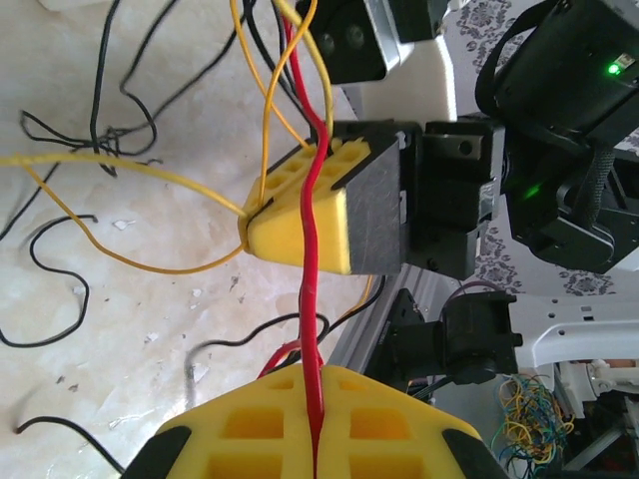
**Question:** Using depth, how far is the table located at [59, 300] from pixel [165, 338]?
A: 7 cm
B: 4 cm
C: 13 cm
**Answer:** A

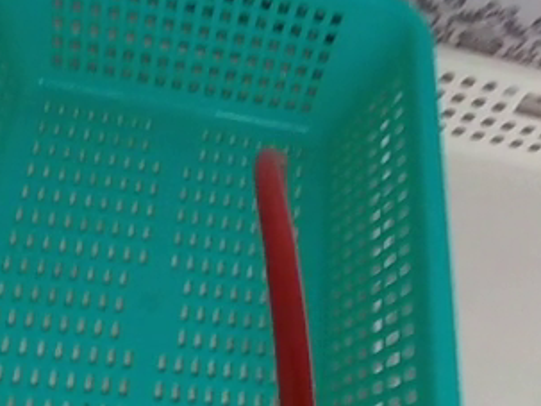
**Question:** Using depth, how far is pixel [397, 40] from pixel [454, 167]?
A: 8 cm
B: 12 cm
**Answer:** B

